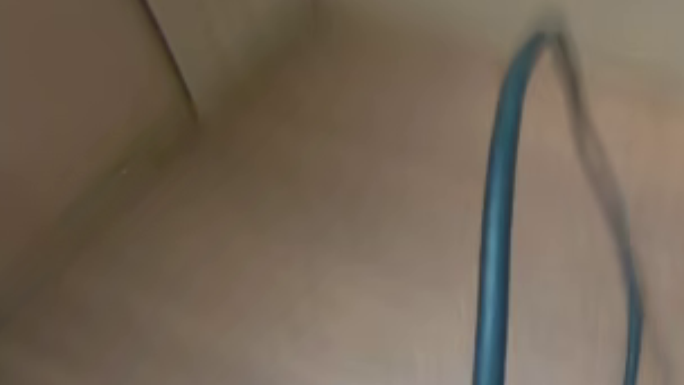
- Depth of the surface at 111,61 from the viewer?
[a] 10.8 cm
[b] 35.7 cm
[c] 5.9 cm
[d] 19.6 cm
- b
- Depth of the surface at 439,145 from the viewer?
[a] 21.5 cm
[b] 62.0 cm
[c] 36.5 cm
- c
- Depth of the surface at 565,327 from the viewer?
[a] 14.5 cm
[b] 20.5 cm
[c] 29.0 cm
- c
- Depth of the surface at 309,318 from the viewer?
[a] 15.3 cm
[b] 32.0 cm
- b
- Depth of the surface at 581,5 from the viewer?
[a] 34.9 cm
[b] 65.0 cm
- a
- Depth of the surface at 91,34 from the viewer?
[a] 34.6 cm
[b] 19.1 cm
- a
